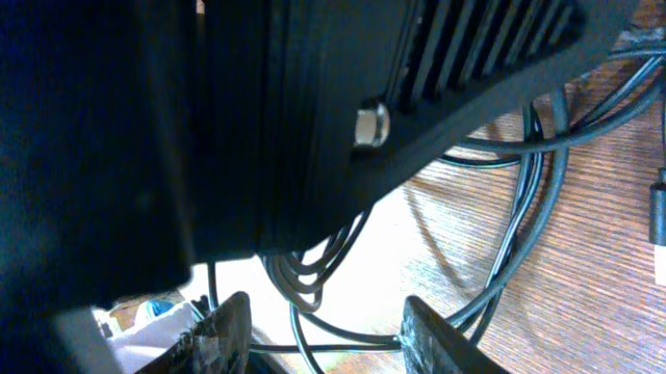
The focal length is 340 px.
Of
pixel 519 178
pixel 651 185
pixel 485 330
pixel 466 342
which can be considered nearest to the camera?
pixel 466 342

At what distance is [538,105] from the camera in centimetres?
11.8

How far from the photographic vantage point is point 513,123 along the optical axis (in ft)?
0.413

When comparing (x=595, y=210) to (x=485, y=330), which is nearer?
(x=595, y=210)

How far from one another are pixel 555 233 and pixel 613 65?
5.8cm

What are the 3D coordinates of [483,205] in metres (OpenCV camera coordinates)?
(0.064, 0.008, 0.141)

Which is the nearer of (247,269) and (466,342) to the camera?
(466,342)

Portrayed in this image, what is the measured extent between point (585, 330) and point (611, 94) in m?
0.085

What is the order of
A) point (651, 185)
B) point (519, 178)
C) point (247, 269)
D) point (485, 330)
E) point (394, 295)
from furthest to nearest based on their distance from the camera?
point (247, 269) → point (394, 295) → point (485, 330) → point (519, 178) → point (651, 185)

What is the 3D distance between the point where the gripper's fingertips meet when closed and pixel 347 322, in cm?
15.0

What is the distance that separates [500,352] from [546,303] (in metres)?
0.036

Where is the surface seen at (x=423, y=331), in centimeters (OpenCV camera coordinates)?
(2.0, 3.2, 7.4)

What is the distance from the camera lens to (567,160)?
113mm

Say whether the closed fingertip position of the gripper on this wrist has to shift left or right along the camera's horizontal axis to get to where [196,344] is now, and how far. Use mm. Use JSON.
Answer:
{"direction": "left", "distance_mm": 25}

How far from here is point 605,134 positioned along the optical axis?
10.6 cm

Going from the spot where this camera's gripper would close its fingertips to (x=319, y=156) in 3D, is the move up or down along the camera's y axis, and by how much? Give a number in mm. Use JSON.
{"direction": "up", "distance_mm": 39}

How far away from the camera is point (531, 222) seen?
0.422ft

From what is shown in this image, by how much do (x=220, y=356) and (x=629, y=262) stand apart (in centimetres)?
12.7

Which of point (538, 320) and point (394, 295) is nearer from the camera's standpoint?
point (538, 320)

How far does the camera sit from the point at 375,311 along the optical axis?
8.19 inches

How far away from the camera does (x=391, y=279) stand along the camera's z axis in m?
0.191

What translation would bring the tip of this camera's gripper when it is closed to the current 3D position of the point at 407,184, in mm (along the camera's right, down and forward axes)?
(39, -36, 73)

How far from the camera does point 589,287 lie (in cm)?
11.9

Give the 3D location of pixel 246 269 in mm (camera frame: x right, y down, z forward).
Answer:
(-85, 85, 343)

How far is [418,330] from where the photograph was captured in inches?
3.04

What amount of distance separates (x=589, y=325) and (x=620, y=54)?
3.67 inches

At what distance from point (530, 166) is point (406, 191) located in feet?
0.193
